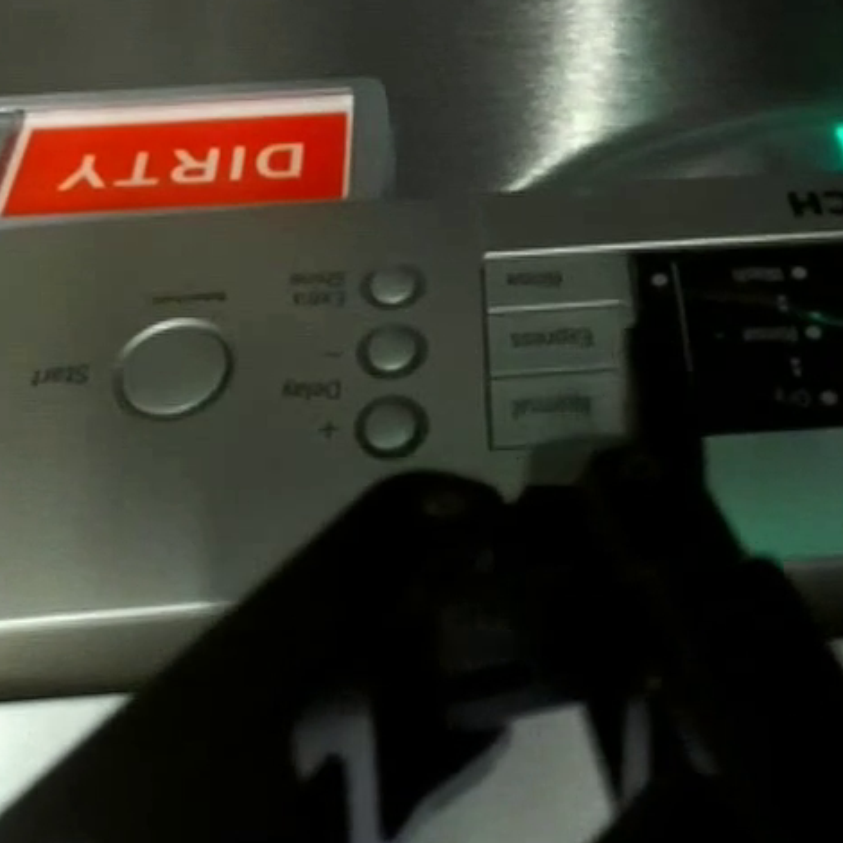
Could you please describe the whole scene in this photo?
A dark gripper is reaching toward a silver appliance control panel, which appears upside down. The panel has round and rectangular buttons and a black section with indicator labels. A red and white label with a word on it sits along the panel's edge.

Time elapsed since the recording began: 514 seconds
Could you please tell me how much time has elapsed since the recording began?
514 seconds

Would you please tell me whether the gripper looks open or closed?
The gripper looks closed, or nearly so.

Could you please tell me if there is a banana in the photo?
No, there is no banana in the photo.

Is the round Start button at [173, 366]'s width under 43 millimetres?
Yes.

